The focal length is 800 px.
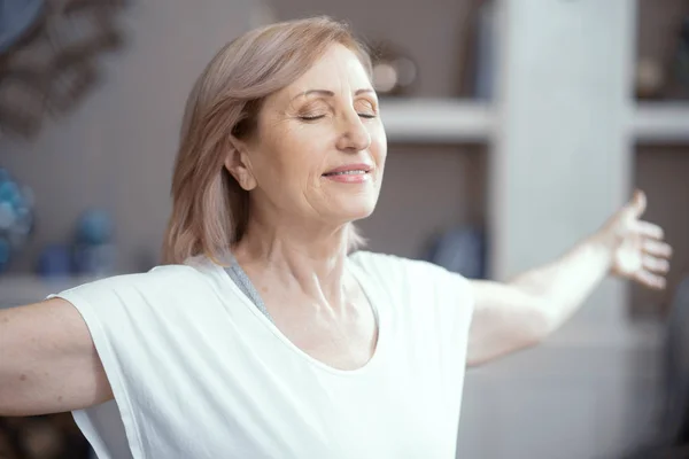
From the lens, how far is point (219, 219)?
1.09 m

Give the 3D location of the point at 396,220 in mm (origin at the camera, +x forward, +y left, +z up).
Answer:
(2662, -174, 29)

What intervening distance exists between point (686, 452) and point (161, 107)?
182 centimetres

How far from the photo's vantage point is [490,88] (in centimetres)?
242

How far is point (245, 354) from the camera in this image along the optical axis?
97 centimetres

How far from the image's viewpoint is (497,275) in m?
2.41

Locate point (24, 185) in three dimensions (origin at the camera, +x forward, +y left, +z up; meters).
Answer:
(2.58, 1.03, 0.14)

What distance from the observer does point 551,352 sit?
2.39 m

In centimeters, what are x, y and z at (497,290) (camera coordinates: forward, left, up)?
(130, -25, -10)

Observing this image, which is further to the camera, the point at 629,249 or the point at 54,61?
the point at 54,61

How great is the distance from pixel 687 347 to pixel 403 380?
159cm

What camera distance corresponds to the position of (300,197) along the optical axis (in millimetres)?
1021

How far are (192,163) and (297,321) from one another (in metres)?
0.25

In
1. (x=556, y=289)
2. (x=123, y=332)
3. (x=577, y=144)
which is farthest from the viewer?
(x=577, y=144)

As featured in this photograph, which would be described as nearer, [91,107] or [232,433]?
[232,433]

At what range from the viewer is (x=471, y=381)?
239 cm

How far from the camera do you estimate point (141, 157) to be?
8.49ft

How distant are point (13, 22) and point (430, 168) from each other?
140 cm

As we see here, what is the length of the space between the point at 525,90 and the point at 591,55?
224mm

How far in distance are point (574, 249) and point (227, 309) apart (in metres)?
0.72

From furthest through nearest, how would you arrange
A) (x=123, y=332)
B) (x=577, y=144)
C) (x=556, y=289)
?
(x=577, y=144)
(x=556, y=289)
(x=123, y=332)

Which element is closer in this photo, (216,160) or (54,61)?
(216,160)

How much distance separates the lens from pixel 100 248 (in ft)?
8.15
